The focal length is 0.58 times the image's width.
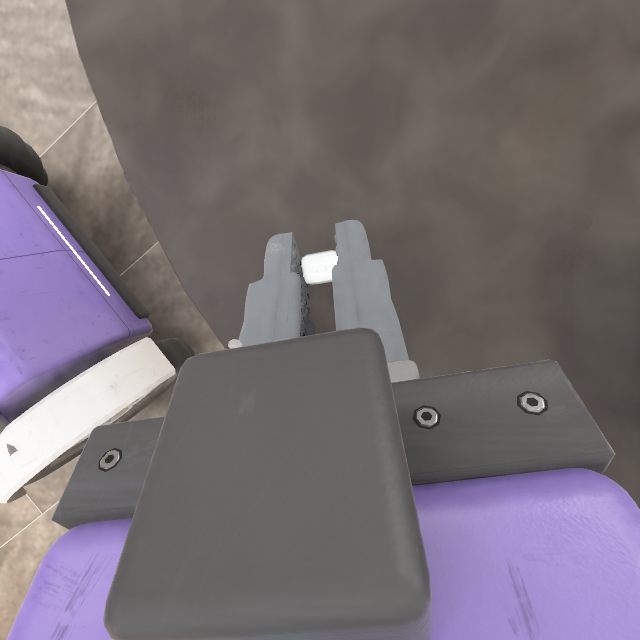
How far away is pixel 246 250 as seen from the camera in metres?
0.212

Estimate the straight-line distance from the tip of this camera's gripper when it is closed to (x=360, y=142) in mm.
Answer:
82

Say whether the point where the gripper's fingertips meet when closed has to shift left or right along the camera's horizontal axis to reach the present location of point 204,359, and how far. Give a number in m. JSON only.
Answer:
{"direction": "left", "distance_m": 0.018}

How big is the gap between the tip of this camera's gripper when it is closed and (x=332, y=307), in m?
0.058

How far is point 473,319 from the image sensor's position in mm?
204

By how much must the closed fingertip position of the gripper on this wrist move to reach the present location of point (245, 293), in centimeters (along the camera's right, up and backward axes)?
(-4.2, -1.1, -5.8)

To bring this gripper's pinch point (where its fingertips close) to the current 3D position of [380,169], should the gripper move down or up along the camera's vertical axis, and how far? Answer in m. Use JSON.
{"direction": "up", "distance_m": 0.053}

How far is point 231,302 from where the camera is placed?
21.6 cm

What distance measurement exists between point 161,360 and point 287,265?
513 millimetres

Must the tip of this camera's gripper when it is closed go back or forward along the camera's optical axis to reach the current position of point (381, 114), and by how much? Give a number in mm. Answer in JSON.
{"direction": "forward", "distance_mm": 41}

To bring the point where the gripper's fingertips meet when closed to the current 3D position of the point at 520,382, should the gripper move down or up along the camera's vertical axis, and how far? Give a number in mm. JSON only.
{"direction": "down", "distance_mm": 37}

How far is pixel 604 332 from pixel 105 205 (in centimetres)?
89.8

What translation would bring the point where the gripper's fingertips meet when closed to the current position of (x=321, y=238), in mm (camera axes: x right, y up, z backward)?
(0, 18, -51)

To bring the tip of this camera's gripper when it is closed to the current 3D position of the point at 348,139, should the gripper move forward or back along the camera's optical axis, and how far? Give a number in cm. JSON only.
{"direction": "forward", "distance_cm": 4.4}

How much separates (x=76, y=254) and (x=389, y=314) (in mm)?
689

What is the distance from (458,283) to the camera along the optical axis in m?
0.203

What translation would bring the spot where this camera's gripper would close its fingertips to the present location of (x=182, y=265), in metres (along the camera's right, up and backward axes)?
(-0.078, 0.005, -0.060)

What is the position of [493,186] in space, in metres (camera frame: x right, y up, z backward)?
(0.088, 0.068, -0.196)

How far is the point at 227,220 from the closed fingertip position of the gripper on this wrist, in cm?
8.0

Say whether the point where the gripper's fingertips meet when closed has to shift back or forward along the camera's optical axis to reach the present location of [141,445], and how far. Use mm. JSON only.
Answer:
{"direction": "back", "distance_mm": 80}
